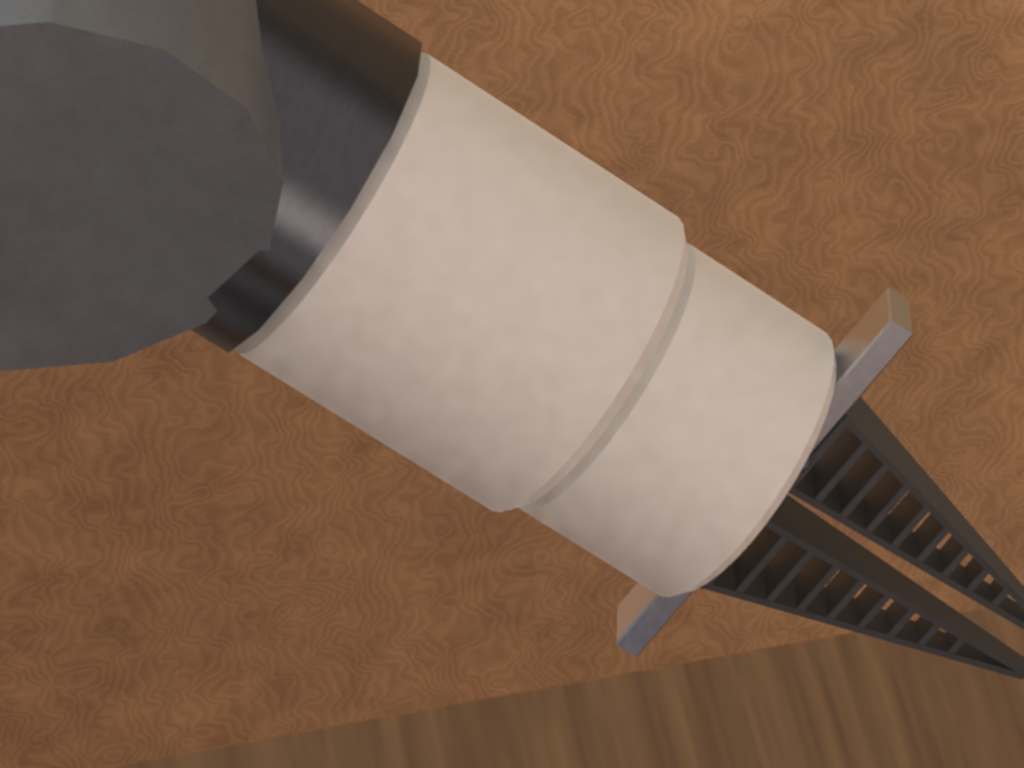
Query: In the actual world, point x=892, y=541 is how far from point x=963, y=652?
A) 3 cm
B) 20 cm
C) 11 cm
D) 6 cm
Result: A
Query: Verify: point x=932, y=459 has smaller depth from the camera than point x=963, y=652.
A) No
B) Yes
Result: A
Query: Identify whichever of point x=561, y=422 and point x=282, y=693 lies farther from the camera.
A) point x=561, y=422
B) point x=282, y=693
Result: B
